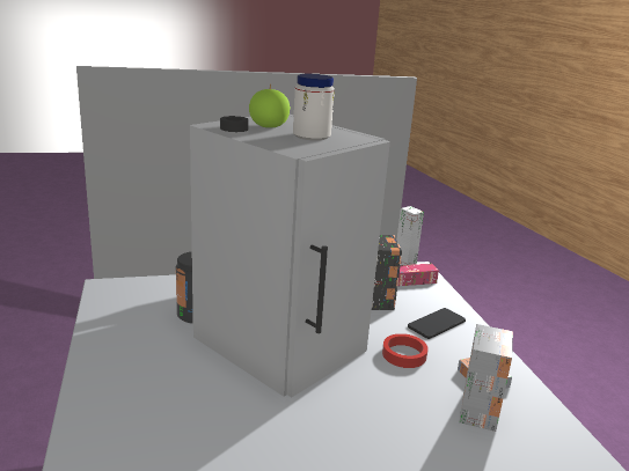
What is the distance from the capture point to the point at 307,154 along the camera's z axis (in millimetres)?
1012

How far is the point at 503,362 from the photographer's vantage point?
1049mm

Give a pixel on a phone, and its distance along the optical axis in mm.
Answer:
[436, 323], 1432 mm

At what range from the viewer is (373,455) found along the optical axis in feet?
3.378

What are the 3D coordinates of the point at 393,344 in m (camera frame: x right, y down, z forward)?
(0.175, 0.242, 1.341)

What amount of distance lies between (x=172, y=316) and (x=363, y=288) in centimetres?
47.1

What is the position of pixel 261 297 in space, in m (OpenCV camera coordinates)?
(-0.100, 0.117, 1.132)

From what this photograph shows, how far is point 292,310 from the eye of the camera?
1.089 meters

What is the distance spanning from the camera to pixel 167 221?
5.979 feet

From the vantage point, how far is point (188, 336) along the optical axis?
4.375 ft

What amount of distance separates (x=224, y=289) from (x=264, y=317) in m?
0.119

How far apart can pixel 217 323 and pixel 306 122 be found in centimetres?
46.1

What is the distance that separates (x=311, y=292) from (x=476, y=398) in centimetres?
35.6

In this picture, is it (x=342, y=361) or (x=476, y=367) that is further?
(x=342, y=361)

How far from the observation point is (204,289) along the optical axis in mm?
1255

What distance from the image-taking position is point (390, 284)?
1.463 meters

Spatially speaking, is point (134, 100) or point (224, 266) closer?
point (224, 266)

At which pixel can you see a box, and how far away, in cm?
[409,234], 162.8 cm

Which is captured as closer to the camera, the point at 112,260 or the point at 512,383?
the point at 512,383
